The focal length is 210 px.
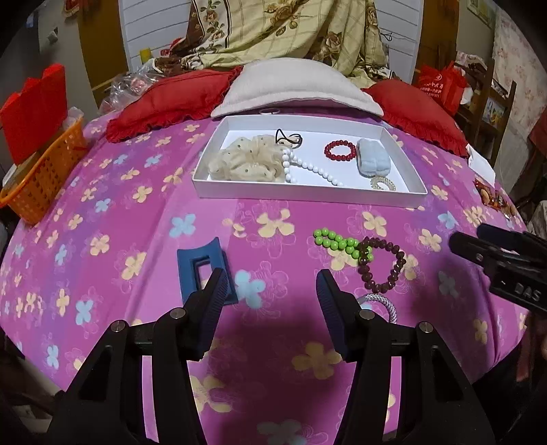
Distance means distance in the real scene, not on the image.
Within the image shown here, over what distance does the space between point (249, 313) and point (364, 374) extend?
6.08 inches

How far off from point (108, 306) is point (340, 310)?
25.0 cm

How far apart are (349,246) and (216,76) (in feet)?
1.79

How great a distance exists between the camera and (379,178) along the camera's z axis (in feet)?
0.97

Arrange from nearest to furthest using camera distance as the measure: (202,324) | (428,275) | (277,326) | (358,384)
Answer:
(358,384)
(202,324)
(277,326)
(428,275)

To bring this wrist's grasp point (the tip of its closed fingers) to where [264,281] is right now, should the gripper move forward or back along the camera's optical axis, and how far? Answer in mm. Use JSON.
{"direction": "forward", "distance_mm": 78}

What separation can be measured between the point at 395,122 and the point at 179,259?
1.908 feet

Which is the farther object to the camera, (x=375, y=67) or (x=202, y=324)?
(x=375, y=67)

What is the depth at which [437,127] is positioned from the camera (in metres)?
0.40

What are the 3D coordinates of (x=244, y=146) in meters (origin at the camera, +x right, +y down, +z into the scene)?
(-0.040, -0.119, 0.306)

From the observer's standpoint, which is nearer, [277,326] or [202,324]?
[202,324]

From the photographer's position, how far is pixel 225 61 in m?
0.66

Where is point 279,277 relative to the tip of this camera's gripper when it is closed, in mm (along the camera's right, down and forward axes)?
(9, 20, 81)

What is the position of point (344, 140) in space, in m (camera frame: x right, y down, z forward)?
(0.148, -0.167, 0.380)

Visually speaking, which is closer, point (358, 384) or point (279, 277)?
point (358, 384)

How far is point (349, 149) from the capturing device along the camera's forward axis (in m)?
0.36

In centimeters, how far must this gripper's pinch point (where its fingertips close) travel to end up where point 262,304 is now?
7.6

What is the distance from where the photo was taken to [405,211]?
0.874 ft

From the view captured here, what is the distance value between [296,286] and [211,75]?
579mm

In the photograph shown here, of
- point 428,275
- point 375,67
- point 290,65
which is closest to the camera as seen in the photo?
point 428,275

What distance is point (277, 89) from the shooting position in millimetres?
417

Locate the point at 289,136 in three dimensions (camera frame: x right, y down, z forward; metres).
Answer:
(0.036, -0.164, 0.370)

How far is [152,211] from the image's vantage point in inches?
10.58

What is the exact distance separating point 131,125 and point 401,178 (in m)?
0.64

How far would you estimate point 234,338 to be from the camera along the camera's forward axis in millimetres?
172

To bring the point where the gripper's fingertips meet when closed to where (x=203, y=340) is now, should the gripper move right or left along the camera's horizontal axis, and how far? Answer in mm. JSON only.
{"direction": "left", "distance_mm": 26}

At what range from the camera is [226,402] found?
132 mm
